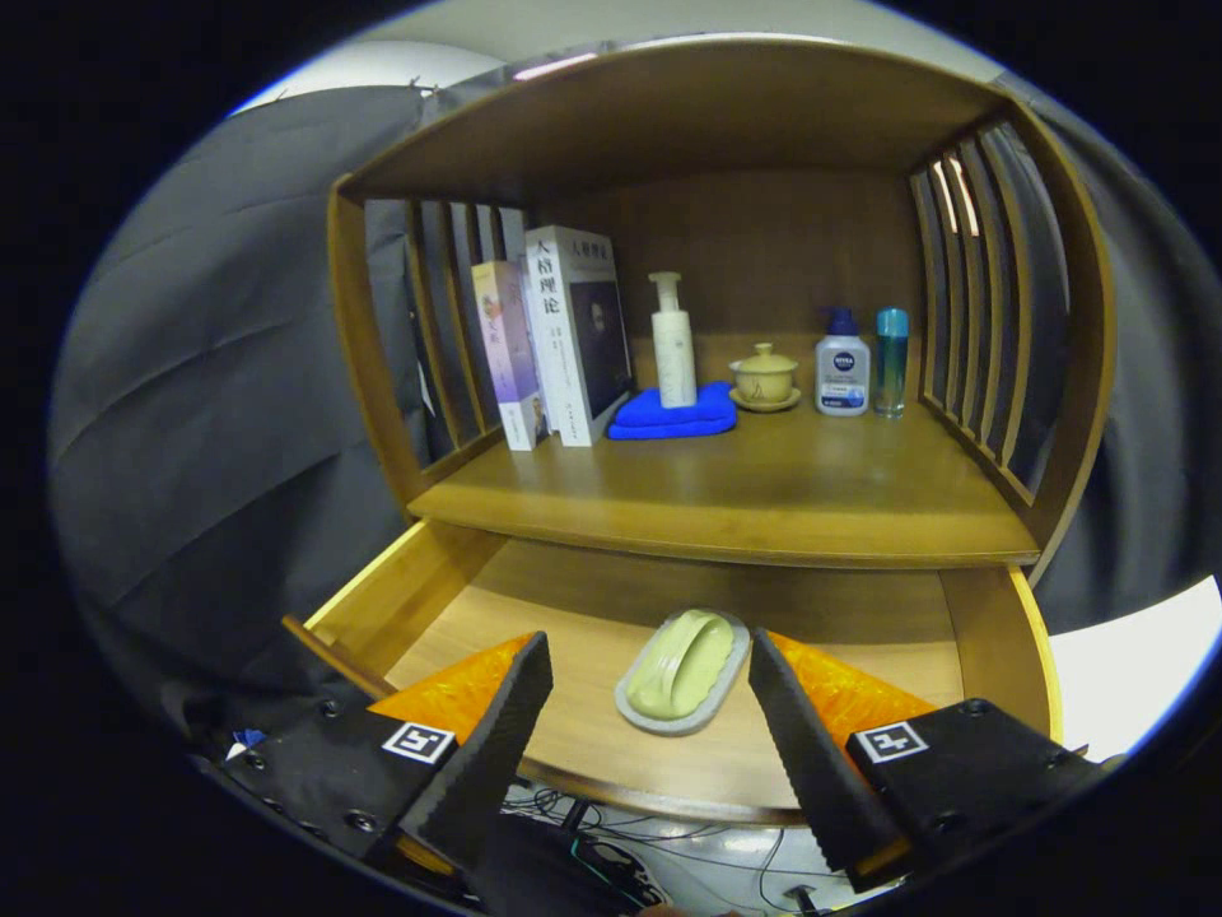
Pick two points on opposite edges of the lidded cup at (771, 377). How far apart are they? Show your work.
Actual size: about 7.0 cm
Edge pixels: (732, 379), (794, 376)
Size in the image = sqrt((794 - 732)^2 + (379 - 376)^2) = 62 px
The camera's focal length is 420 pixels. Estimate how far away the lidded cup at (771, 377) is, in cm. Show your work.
Distance = focal length * actual size / size in the image = 420 * 7.0 / 62 = 47.4 cm
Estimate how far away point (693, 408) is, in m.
0.42
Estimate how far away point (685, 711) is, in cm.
23.5
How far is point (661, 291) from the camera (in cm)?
42.7
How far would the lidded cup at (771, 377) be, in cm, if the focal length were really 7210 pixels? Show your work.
Distance = focal length * actual size / size in the image = 7210 * 7.0 / 62 = 814.0 cm
